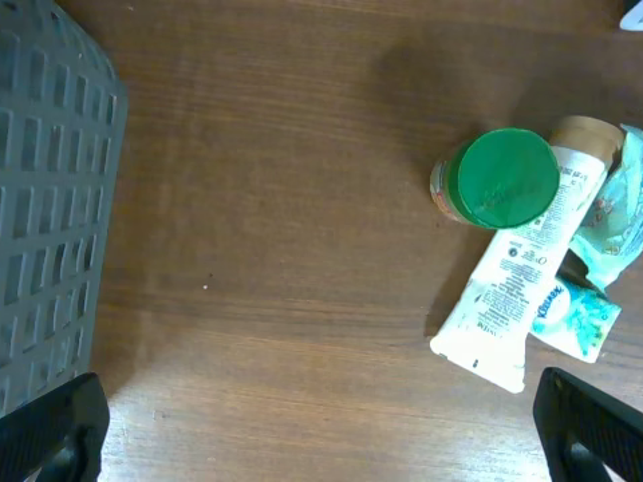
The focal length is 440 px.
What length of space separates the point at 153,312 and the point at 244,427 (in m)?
0.130

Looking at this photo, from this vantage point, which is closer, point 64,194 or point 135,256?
point 64,194

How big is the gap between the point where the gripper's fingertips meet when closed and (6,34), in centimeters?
21.3

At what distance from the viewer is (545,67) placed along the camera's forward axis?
349 mm

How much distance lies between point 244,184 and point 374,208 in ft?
0.362

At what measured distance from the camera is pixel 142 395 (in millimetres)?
386

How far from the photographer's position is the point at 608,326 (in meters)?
0.340

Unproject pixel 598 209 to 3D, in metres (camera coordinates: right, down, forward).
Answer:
(0.212, -0.024, 0.329)

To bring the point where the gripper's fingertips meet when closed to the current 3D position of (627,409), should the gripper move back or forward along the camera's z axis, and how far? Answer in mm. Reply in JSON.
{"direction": "back", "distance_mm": 20}

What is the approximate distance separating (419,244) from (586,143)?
0.142 m

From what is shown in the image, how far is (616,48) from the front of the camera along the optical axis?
0.346 m

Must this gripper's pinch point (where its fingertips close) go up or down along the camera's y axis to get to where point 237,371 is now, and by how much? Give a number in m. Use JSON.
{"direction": "down", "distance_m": 0.081}

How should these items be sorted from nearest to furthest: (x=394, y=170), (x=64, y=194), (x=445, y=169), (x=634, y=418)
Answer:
(x=634, y=418) → (x=64, y=194) → (x=445, y=169) → (x=394, y=170)

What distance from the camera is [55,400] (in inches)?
3.09

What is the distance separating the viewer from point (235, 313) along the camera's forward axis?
14.82 inches

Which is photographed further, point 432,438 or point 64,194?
point 432,438

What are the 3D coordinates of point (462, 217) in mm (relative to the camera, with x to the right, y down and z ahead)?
(98, -16, 301)

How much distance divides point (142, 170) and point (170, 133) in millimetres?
40

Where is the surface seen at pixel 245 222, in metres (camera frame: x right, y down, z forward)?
(-0.064, -0.015, 0.368)

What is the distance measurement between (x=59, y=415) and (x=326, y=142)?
1.008 ft

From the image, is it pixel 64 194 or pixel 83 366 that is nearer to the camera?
pixel 64 194

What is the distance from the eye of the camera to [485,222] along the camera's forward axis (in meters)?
0.280

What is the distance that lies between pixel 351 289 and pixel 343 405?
4.08 inches

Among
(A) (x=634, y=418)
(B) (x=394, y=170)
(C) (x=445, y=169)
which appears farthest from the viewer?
(B) (x=394, y=170)

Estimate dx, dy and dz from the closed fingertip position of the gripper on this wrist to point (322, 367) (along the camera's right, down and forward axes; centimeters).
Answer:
(0.1, 7.6, 28.4)

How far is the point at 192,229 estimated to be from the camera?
0.370 metres

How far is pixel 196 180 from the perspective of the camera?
0.366 meters
